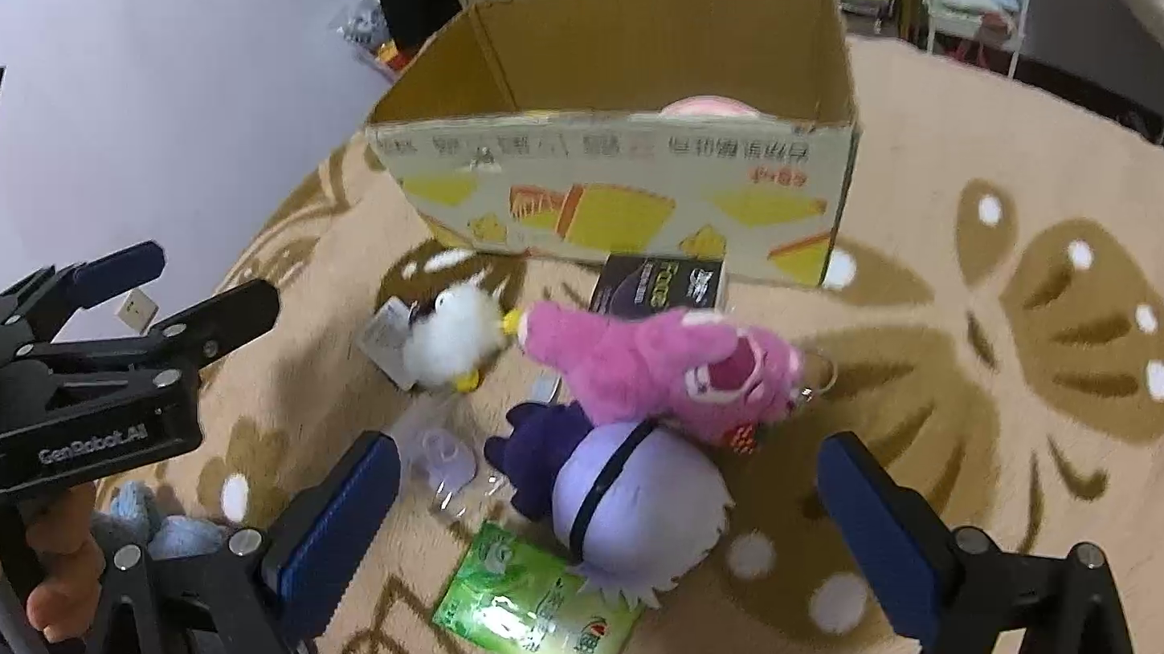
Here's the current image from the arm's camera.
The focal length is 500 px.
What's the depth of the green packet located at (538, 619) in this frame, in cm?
Maybe 15.9cm.
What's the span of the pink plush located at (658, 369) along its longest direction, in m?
It comes to about 0.117m.
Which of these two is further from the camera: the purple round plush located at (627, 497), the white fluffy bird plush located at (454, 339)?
The white fluffy bird plush sits farther back.
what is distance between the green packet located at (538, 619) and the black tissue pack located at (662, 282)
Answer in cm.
Best guess: 16.5cm.
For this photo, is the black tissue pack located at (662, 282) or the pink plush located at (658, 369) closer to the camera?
The pink plush sits closer.
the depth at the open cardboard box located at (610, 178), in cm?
The open cardboard box located at (610, 178) sits about 21.8cm away.
